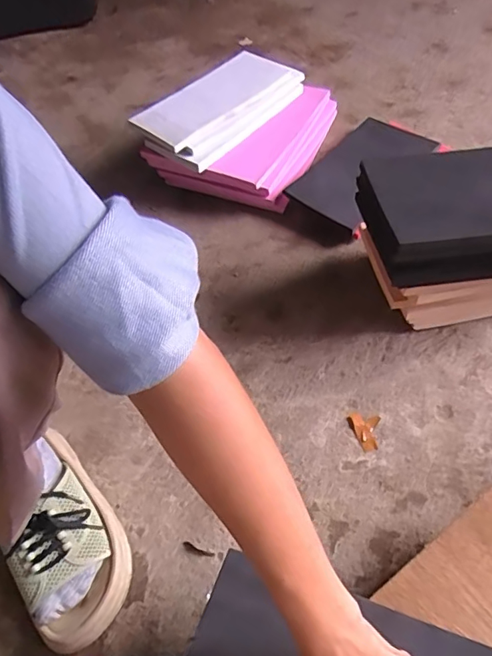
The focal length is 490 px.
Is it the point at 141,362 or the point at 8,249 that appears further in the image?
the point at 141,362

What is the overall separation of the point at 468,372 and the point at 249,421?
43.5cm

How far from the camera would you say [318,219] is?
2.514 ft

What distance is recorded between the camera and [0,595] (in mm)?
496

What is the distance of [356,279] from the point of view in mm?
722

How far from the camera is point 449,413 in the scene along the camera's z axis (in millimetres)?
586

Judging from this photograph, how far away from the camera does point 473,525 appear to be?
1.473 feet

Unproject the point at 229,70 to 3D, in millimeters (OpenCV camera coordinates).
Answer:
(-30, -476, 903)

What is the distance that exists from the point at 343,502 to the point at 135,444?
0.254 meters

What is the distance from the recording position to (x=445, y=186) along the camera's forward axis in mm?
553

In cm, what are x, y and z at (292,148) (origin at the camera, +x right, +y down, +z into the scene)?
(8.1, -30.8, 83.8)

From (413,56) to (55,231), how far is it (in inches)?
44.37

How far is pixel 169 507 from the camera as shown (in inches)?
21.62

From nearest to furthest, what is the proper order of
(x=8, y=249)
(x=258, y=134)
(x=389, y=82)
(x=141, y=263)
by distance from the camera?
(x=8, y=249) → (x=141, y=263) → (x=258, y=134) → (x=389, y=82)

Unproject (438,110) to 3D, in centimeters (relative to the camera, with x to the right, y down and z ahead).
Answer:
(37.9, -42.9, 96.1)

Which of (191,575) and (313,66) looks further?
(313,66)

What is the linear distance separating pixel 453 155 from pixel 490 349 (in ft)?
0.820

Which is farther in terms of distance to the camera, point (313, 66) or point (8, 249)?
point (313, 66)

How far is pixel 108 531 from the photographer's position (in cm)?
51.1

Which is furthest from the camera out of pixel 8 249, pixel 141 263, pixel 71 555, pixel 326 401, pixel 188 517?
pixel 326 401

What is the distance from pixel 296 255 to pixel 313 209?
0.257 ft

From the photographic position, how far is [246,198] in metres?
0.819

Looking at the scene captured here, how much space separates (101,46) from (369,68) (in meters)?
0.679
